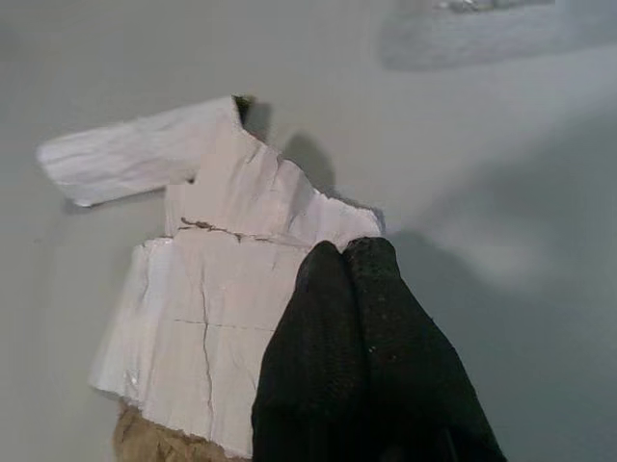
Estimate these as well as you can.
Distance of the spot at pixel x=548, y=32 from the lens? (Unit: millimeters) ~120 millimeters
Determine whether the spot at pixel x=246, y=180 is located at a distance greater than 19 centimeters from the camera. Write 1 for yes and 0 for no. 0
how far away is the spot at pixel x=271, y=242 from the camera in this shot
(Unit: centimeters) ~11.2 centimeters
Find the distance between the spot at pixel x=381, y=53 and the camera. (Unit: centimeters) ~14.5 centimeters
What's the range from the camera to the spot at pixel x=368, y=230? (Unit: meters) ~0.107 meters
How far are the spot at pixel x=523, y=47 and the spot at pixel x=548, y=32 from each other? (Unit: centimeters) ~0.8 centimeters
